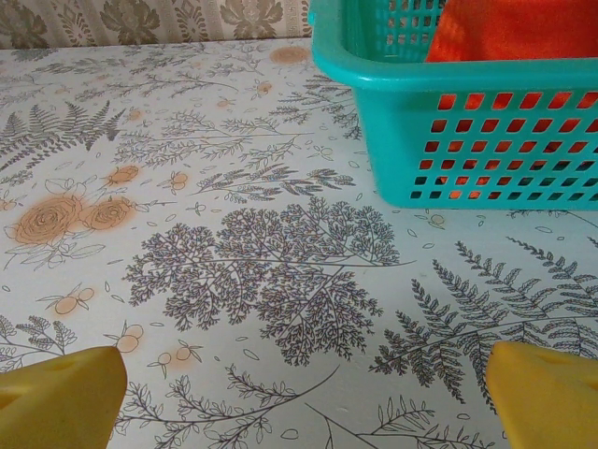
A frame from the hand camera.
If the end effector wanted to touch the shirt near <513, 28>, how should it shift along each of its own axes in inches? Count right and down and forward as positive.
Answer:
+4.8, -3.4, +6.6
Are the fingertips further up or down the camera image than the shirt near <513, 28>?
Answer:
down
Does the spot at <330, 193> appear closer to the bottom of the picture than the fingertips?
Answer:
no
